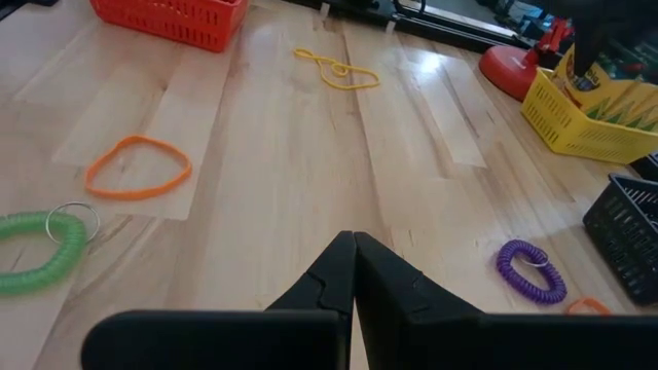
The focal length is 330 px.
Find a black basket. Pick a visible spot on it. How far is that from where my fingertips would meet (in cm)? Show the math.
Where the fingertips would meet: at (358, 243), depth ≈ 10.9 cm
Black basket: at (620, 220), depth ≈ 28.1 cm
Forward = object depth − fingertip depth = 28.1 − 10.9 = 17.2 cm
Right of the fingertips ≈ 24.0 cm
Down from the fingertips ≈ 1.0 cm
Total distance = √(forward² + right² + down²) = √(17.2² + 24.0² + 1.0²) = 29.5 cm
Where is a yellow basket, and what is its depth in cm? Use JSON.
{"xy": [581, 137], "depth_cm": 37.1}
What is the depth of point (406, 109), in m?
0.380
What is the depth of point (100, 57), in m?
0.296
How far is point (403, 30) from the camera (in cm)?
54.3
